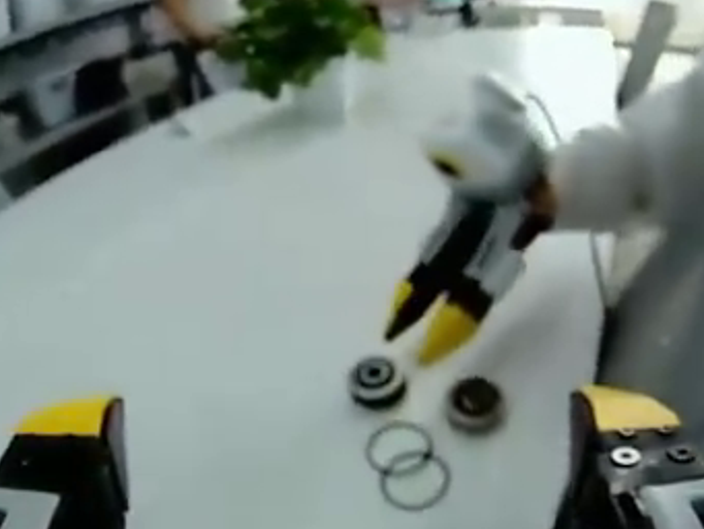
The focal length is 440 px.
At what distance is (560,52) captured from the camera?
112.6cm

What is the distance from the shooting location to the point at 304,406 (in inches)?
13.04

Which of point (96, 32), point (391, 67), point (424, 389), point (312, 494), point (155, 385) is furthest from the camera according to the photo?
point (96, 32)

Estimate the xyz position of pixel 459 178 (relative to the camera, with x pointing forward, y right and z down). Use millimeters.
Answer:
(297, 76, -59)

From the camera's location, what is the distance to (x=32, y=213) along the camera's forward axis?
0.769 meters

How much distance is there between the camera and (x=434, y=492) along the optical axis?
0.256m

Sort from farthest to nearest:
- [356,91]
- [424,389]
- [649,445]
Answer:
[356,91]
[424,389]
[649,445]

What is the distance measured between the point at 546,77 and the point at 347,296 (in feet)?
2.758

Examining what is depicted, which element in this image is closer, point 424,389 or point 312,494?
point 312,494

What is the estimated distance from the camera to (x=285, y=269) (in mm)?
482

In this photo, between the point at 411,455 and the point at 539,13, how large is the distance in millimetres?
3442

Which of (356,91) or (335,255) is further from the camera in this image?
(356,91)

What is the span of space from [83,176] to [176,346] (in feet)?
2.452

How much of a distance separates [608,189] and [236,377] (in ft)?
1.119

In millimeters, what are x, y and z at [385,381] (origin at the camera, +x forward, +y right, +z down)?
(316, 24, 87)

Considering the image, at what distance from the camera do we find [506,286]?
28.8cm

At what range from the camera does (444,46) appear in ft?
4.568

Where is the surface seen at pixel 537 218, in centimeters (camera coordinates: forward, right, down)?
(28.8, 13.1, -2.9)

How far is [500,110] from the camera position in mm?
257

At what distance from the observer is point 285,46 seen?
0.775 m

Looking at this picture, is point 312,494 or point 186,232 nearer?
point 312,494

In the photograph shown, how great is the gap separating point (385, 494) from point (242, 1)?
885 millimetres

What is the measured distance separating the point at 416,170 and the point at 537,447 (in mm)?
452
